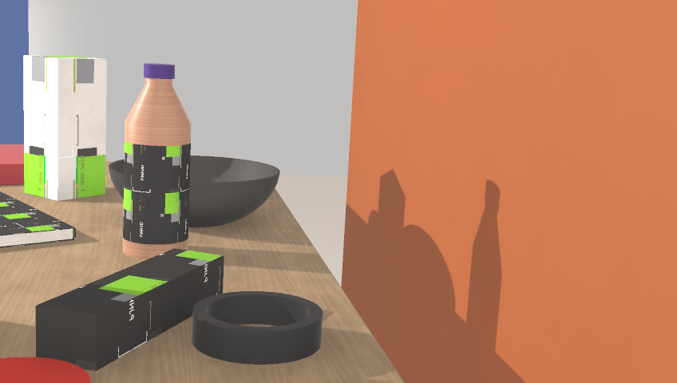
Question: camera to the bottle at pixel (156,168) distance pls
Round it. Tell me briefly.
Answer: Its depth is about 34 inches.

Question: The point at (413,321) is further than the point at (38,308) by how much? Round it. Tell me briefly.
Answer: It's 21 inches farther away.

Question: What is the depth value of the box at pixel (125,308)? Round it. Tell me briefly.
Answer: About 24 inches.

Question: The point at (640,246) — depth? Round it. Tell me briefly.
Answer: Somewhere near 24 inches.

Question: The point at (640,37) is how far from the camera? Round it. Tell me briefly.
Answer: It's about 24 inches away.

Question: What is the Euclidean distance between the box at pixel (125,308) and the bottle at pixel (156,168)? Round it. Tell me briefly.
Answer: About 10 inches.

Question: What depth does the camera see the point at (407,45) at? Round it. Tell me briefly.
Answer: About 47 inches.

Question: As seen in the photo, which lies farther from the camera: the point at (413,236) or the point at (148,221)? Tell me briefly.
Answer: the point at (413,236)

